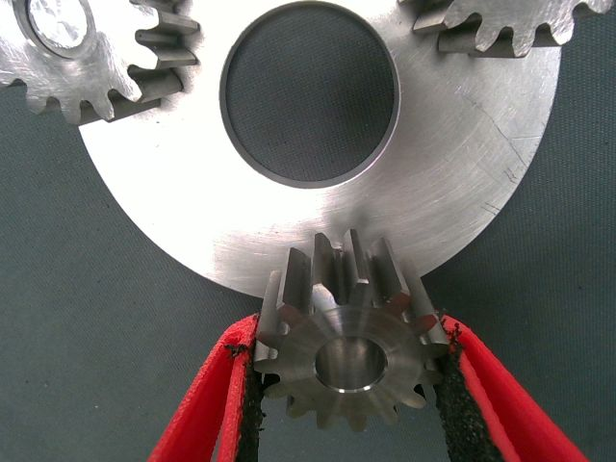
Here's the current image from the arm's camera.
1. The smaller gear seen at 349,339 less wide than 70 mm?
yep
